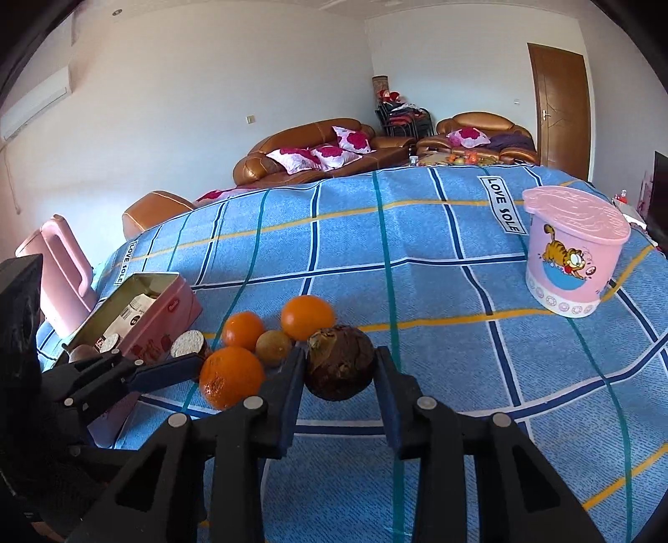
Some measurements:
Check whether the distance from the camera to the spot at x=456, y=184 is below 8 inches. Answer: No
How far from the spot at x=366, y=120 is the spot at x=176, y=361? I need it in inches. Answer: 163.9
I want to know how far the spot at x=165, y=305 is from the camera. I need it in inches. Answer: 8.2
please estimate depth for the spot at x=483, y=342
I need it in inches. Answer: 6.2
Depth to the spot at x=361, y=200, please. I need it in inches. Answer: 11.6
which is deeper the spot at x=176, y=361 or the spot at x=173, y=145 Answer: spot at x=173, y=145
